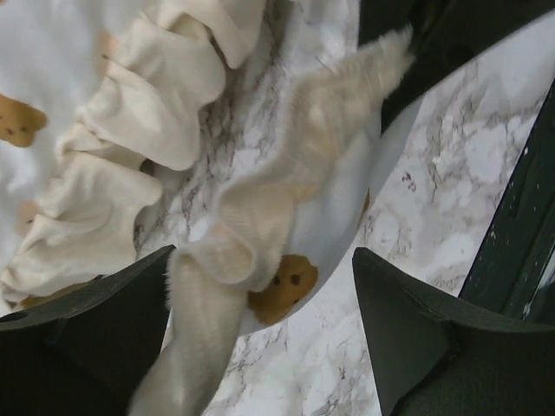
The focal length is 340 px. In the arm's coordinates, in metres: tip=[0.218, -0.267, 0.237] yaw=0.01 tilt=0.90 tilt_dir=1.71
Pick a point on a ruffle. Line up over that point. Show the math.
Ruffle: pixel (166, 69)
Spot straight below the gripper: (264, 255)
Offset right in the picture ≈ -0.101 m
Offset up in the picture ≈ 0.134 m
Picture right, in the arm's axes = (cos(yaw), sin(yaw)) = (cos(0.01), sin(0.01)) = (1.000, 0.010)
Picture up, in the arm's axes = (-sin(yaw), cos(yaw)) = (-0.010, 1.000)
Move = offset right × picture right + offset up × picture up = -0.101 × (1.000, 0.010) + 0.134 × (-0.010, 1.000) = (-0.102, 0.133) m
Goal = tip + move = (0.218, -0.267) + (-0.102, 0.133) = (0.116, -0.134) m
Length of the move = √((-0.102)² + 0.133²) = 0.168 m
Lined up already (within 0.02 m)? 0.168 ≥ 0.02, so no
